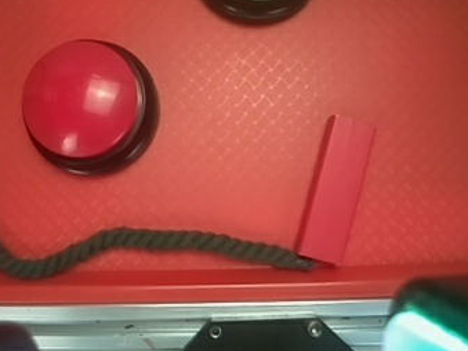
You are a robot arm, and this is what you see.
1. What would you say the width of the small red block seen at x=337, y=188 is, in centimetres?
3.1 centimetres
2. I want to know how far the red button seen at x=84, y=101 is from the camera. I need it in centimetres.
26.8 centimetres
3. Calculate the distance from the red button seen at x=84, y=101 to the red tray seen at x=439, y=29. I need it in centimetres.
24.4 centimetres
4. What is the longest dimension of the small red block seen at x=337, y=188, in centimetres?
9.3 centimetres
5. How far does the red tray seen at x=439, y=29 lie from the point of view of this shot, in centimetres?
31.1 centimetres
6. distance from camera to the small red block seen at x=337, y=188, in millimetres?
292 millimetres
